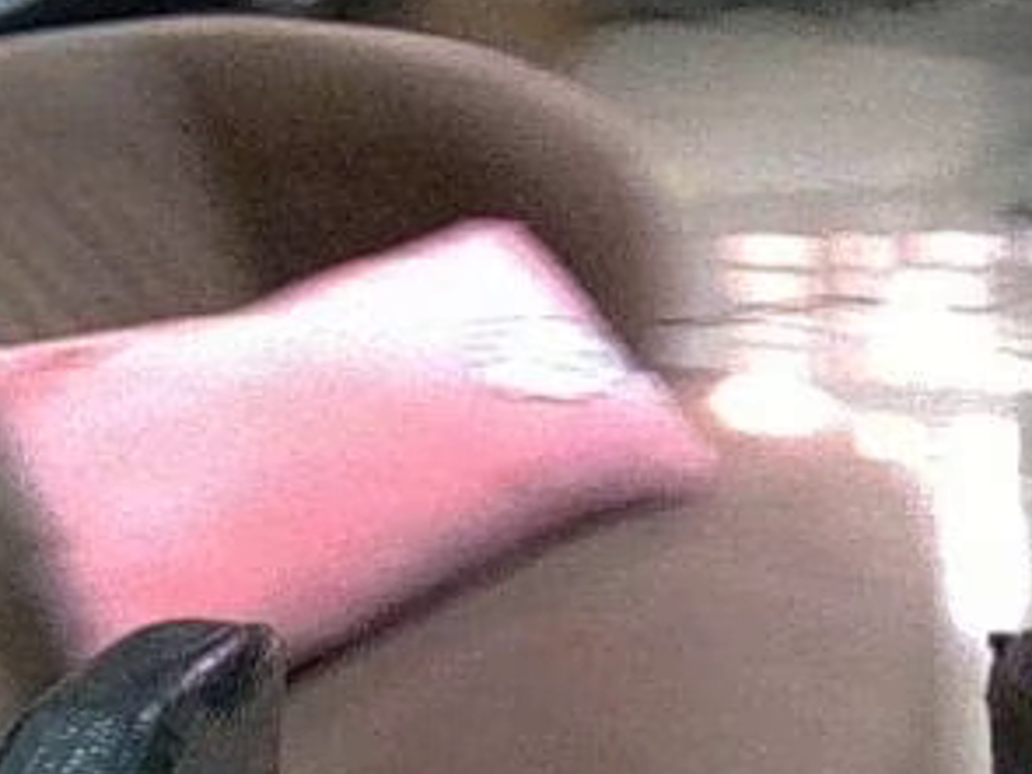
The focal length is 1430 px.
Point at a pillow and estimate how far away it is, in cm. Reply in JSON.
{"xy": [292, 460], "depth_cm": 79.6}
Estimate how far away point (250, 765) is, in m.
0.098
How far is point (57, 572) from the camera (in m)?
0.780
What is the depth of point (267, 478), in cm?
79.1
